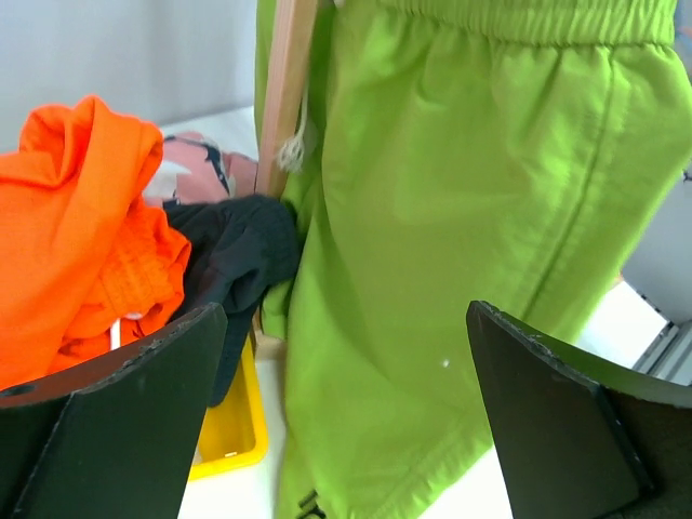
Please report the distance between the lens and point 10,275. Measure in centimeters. Around 26.3 cm.
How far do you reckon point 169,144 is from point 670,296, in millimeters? roughly 840 mm
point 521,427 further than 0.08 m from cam Yep.
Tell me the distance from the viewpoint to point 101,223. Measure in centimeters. 28.7 cm from the camera.
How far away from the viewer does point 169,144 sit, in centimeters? About 50.4 cm.
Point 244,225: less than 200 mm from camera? Nope.
